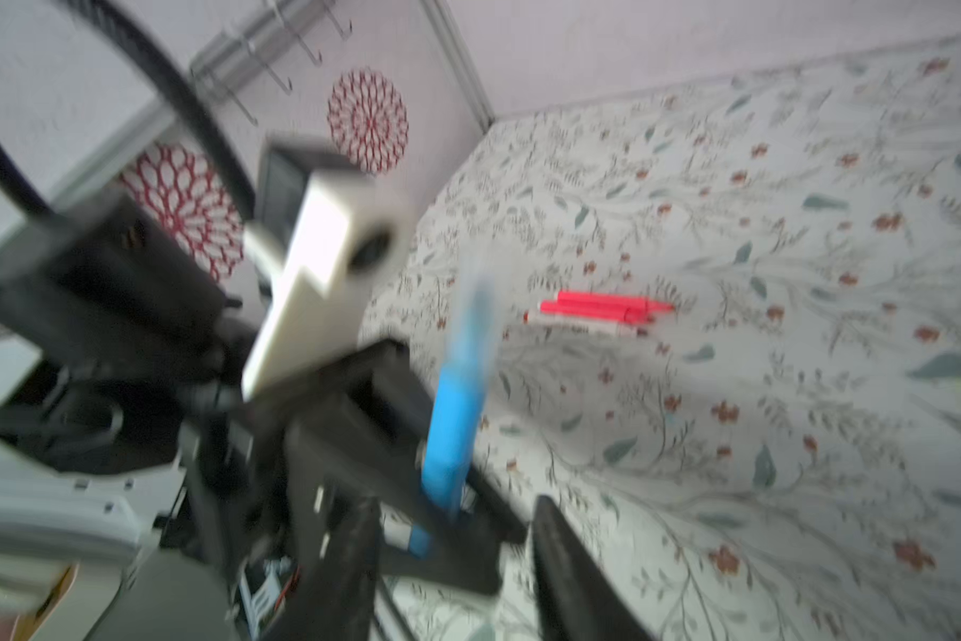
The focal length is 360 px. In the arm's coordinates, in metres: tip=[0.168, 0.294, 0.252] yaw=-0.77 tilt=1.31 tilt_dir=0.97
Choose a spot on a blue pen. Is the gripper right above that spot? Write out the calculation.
Blue pen: at (472, 345)
Spot straight below the gripper: (500, 542)
Offset right in the picture ≈ 0.020 m (measured in the arm's xy plane; from this camera angle, the point appears left of the landing spot)
Offset up in the picture ≈ 0.029 m
Picture right, in the arm's axes = (cos(yaw), sin(yaw)) = (cos(-0.77), sin(-0.77)) = (0.718, -0.696)
Picture up, in the arm's axes = (-sin(yaw), cos(yaw)) = (0.696, 0.718)
Move = offset right × picture right + offset up × picture up = 0.020 × (0.718, -0.696) + 0.029 × (0.696, 0.718) = (0.035, 0.007) m
Target = tip + move = (0.168, 0.294) + (0.035, 0.007) = (0.203, 0.301) m
Length of the move = √(0.035² + 0.007²) = 0.036 m
Lined up (within 0.02 m)? 0.036 ≥ 0.02, so no
